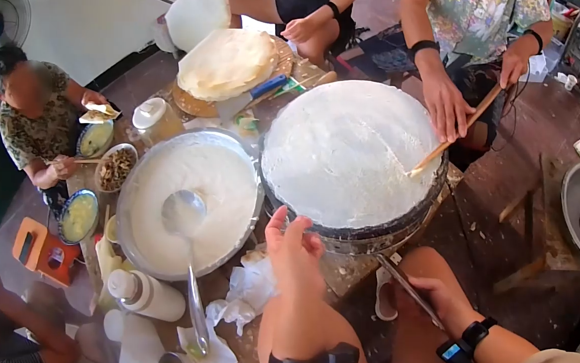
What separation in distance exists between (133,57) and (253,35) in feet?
5.395

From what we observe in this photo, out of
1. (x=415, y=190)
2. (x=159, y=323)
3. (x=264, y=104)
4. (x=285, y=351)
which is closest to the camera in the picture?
(x=285, y=351)

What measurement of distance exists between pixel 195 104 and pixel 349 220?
0.681 m

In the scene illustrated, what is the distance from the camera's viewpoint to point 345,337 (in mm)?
398

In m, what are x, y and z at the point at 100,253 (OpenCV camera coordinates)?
(-0.508, 0.196, 0.701)

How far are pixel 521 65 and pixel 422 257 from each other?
50.0 centimetres

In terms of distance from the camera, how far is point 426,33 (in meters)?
0.605

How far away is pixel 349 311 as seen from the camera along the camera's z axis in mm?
988

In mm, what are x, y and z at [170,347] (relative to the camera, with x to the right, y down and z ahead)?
(-287, 385, 612)

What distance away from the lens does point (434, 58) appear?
1.953ft

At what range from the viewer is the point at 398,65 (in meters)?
0.943

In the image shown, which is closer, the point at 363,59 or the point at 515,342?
the point at 515,342

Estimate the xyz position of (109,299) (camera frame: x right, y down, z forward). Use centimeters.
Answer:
(-43.6, 28.4, 61.2)

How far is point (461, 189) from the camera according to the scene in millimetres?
1140

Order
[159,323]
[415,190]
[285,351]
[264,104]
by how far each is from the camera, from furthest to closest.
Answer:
1. [264,104]
2. [159,323]
3. [415,190]
4. [285,351]

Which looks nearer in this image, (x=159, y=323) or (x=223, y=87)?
(x=159, y=323)

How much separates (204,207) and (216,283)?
0.572ft

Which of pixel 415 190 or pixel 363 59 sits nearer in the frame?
pixel 415 190

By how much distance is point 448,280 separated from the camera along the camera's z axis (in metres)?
0.495

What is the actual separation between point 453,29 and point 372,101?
38.8 centimetres

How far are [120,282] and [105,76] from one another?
2.320 m

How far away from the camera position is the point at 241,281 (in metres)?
0.643

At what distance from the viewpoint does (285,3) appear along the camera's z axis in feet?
4.328
